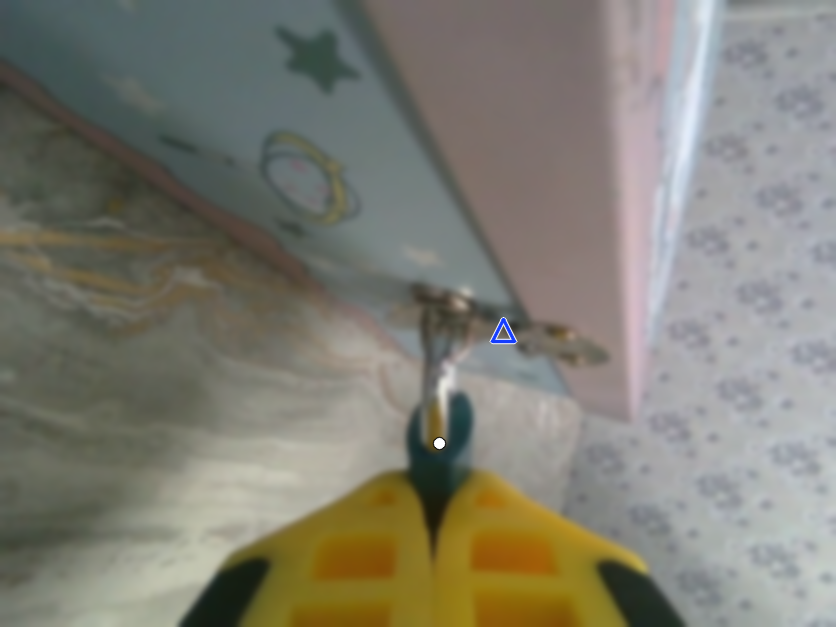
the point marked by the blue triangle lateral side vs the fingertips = right
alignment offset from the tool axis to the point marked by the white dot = right 0.001 metres, up 0.015 metres
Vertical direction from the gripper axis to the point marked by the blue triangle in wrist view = up
